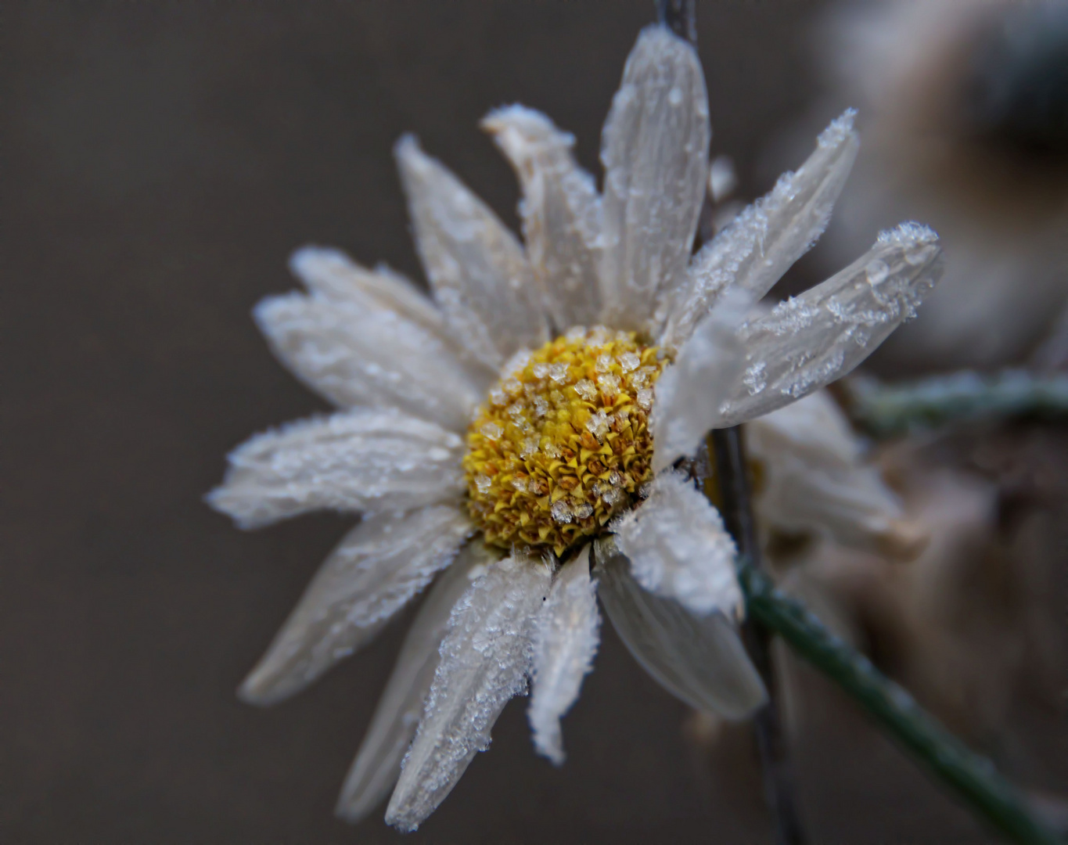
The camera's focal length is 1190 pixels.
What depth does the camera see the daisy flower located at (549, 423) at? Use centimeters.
roughly 5.6 cm
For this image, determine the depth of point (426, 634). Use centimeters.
roughly 5.6 cm
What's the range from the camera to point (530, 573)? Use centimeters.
roughly 5.3 cm
